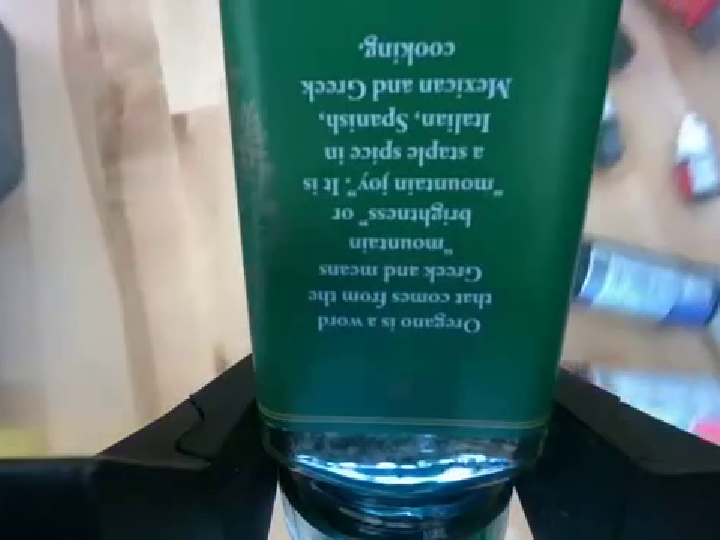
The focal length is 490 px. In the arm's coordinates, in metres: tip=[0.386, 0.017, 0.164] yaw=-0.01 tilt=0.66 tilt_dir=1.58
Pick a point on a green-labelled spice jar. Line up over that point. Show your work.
Green-labelled spice jar: at (408, 210)
Spot straight below the gripper: (389, 358)
Error right in the image ≈ -0.001 m
Error up in the image ≈ 0.009 m
Image right, in the arm's axes = (cos(yaw), sin(yaw)) = (cos(-0.01), sin(-0.01)) = (1.000, -0.010)
Image up, in the arm's axes = (-sin(yaw), cos(yaw)) = (0.010, 1.000)
Move = error right * image right + error up * image up = -0.001 * (1.000, -0.010) + 0.009 * (0.010, 1.000) = (-0.001, 0.009) m
Goal = tip + move = (0.386, 0.017) + (-0.001, 0.009) = (0.385, 0.026) m
Distance to move = sqrt((-0.001)^2 + 0.009^2) = 0.009 m
Lined up to begin with (within 0.02 m)? 0.009 < 0.02, so yes
